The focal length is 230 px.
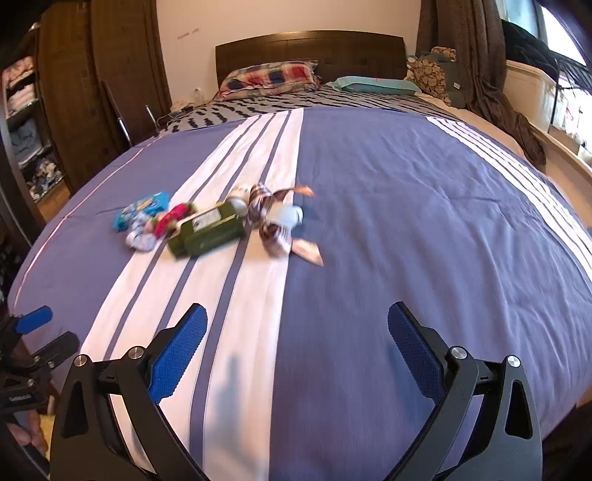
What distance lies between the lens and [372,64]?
1.258 m

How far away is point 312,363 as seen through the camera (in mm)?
128

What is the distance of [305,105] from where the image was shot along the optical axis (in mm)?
805

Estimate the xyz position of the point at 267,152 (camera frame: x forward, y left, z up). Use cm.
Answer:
(40.8, 5.3, 17.2)

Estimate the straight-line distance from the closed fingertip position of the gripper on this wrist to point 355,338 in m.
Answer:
0.047

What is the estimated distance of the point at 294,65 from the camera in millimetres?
1110

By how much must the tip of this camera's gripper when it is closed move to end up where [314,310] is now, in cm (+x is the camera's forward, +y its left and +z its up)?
(2.9, -1.2, -1.1)

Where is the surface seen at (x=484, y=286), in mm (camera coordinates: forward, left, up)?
(145, -164, -37)

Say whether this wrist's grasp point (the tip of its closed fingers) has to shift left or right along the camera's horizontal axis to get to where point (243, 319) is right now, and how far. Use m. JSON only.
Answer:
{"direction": "left", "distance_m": 0.039}

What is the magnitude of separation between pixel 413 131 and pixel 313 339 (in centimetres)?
58.4

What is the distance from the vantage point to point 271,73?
1.134 meters

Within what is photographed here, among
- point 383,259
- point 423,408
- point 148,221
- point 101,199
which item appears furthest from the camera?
point 101,199

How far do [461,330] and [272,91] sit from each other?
1.474m

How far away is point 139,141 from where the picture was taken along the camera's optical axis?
123.5 centimetres

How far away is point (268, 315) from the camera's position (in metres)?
0.158

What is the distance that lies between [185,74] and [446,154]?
2116 mm

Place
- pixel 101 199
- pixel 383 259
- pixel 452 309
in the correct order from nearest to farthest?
pixel 452 309
pixel 383 259
pixel 101 199

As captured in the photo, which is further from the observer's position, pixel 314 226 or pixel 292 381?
pixel 314 226

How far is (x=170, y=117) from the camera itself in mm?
1403

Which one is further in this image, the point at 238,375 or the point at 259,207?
the point at 259,207

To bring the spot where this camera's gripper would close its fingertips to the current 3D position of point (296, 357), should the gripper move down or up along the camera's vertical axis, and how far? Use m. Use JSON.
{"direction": "down", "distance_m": 0.036}

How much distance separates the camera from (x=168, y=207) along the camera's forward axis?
0.302m

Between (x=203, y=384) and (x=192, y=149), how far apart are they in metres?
0.559

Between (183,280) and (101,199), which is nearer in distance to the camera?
(183,280)

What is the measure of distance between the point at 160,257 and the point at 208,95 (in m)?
1.941

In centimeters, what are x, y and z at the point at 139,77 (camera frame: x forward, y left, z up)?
(113.1, 126.3, 134.5)

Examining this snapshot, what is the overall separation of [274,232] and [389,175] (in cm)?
20.6
